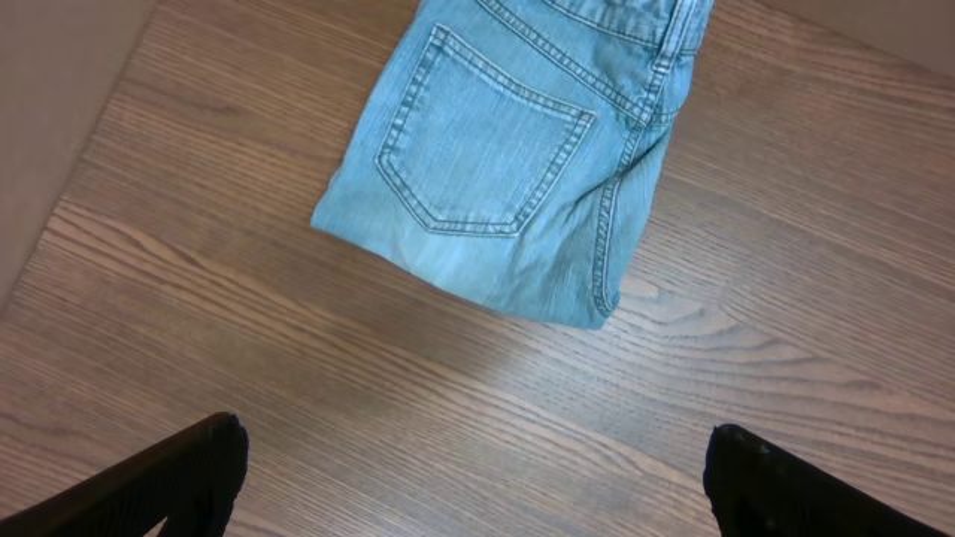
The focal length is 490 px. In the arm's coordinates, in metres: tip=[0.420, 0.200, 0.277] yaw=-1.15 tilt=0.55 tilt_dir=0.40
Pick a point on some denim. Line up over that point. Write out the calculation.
Denim: pixel (493, 185)
Spot straight below the gripper: (472, 349)
Error right in the picture ≈ 0.013 m
Error up in the picture ≈ 0.117 m
Picture right, in the arm's axes = (cos(yaw), sin(yaw)) = (cos(-1.15), sin(-1.15)) = (0.408, -0.913)
Picture up, in the arm's axes = (-sin(yaw), cos(yaw)) = (0.913, 0.408)
Move = error right × picture right + error up × picture up = 0.013 × (0.408, -0.913) + 0.117 × (0.913, 0.408) = (0.112, 0.036) m
Target = tip + move = (0.420, 0.200) + (0.112, 0.036) = (0.532, 0.236) m
Distance to move = √(0.112² + 0.036²) = 0.118 m
Lined up before moving (within 0.02 m)? 0.118 ≥ 0.02, so no
